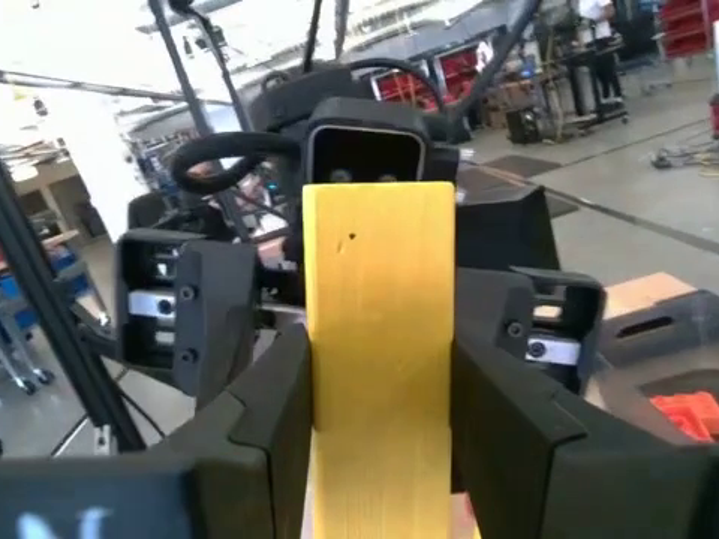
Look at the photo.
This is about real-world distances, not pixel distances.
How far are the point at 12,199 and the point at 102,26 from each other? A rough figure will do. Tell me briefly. 4.7 m or so.
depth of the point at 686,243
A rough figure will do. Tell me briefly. It's about 2.6 m away.
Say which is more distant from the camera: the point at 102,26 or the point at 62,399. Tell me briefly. I'd go with the point at 102,26.
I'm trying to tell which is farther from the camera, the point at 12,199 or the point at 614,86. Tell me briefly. The point at 614,86, I'd say.
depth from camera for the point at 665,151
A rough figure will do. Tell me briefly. Around 3.9 m.
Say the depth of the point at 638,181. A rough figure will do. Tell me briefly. Somewhere near 3.6 m.
